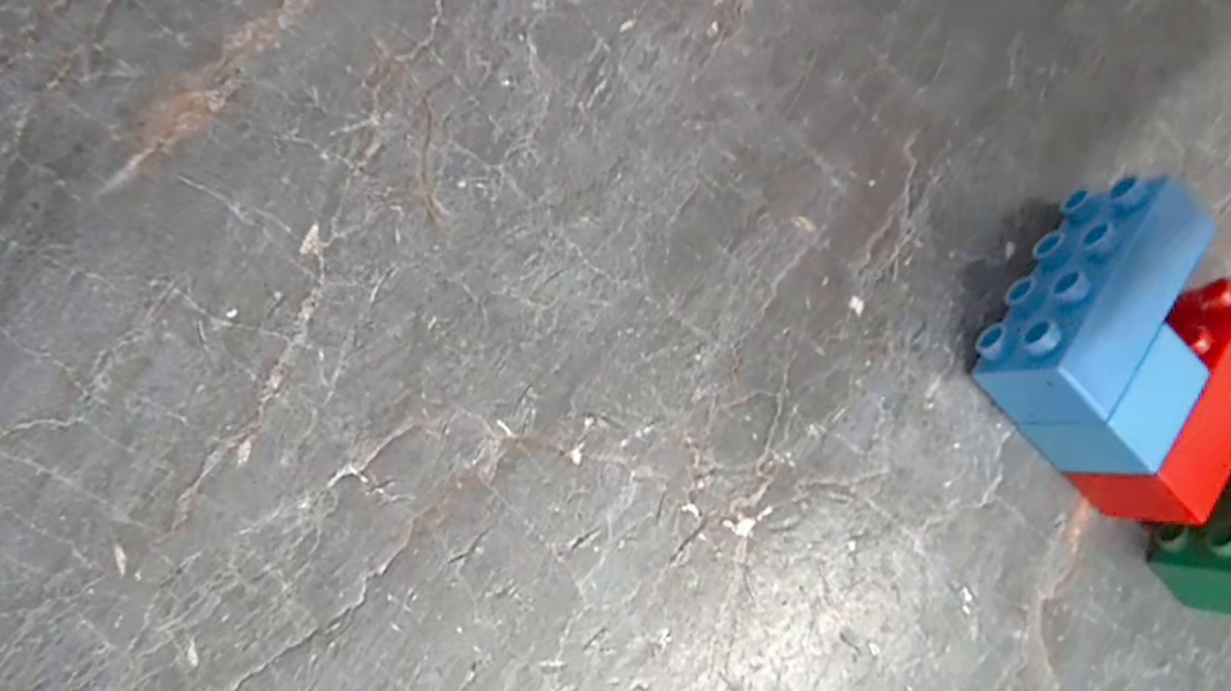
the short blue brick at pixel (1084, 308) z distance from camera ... 0.275 m.
